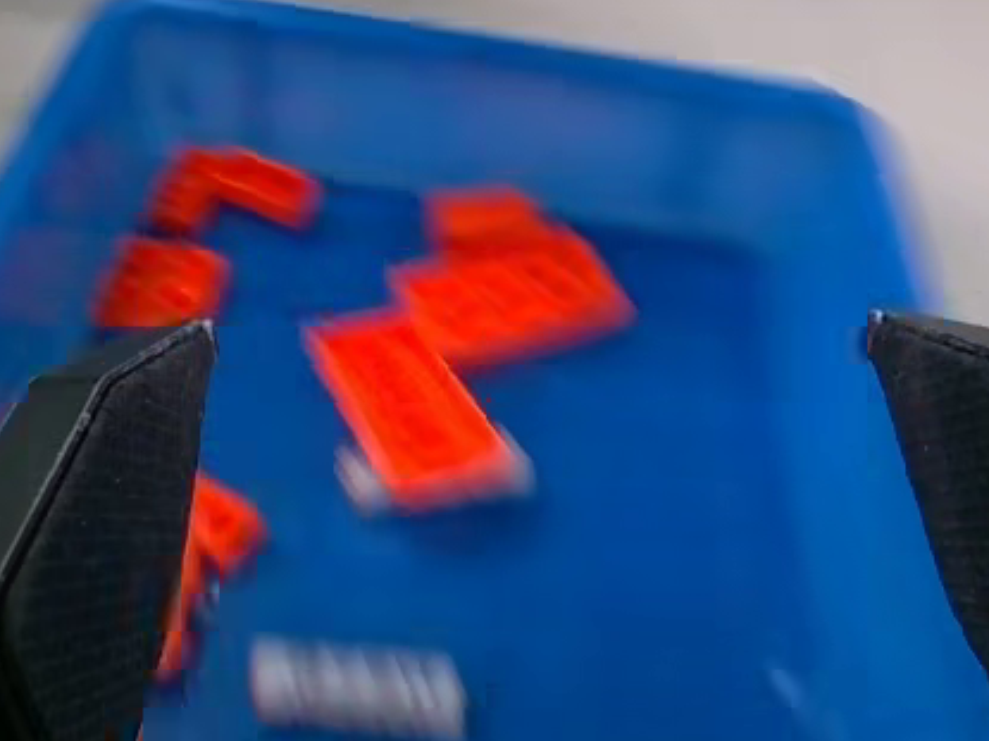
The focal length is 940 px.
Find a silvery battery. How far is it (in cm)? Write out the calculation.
Position in the image: (380, 692)
Edge pixels: (251, 680), (467, 699)
Span in pixels = sqrt((467 - 251)^2 + (699 - 680)^2) = 217 px
Real span ≈ 4.7 cm
Distance from the camera = focal length * real span / span in pixels = 940 * 4.7 / 217 = 20.4 cm
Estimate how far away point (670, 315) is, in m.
0.274
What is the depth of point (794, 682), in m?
0.214
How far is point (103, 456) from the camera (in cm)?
7.3
